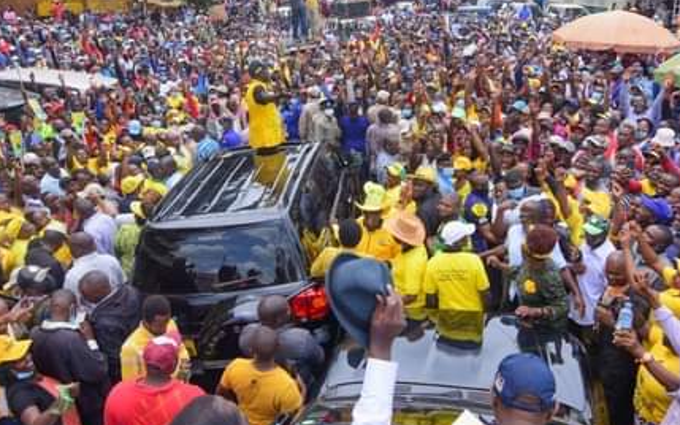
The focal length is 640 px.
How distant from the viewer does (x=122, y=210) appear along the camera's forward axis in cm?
703

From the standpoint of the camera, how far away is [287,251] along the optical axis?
4692mm

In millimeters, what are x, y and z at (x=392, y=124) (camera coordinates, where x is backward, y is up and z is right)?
(-8653, 1175, 711)

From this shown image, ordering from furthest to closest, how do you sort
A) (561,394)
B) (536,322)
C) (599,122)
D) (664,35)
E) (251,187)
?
(664,35), (599,122), (251,187), (536,322), (561,394)

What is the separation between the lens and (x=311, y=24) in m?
28.5

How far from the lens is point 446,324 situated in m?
4.05

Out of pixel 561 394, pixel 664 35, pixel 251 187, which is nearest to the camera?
pixel 561 394

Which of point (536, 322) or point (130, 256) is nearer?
point (536, 322)

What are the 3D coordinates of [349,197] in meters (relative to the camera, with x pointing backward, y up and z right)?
(-7.23, 0.16, 0.11)

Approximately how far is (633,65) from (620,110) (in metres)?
2.48

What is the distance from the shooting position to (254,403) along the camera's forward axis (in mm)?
3493

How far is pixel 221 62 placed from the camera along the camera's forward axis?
18.5m

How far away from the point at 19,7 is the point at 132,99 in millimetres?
16757

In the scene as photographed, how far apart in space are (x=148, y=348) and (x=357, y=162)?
5.86 m

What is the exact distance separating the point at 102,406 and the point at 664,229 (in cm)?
401

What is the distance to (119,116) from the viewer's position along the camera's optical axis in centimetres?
1207

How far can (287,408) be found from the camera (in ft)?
11.4

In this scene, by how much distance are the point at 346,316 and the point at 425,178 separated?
4504 mm

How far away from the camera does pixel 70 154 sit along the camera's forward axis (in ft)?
29.1

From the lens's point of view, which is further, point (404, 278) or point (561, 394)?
point (404, 278)

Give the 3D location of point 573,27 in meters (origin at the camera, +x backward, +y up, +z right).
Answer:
(-10.22, 2.93, 3.72)

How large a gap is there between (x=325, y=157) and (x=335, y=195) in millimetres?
524
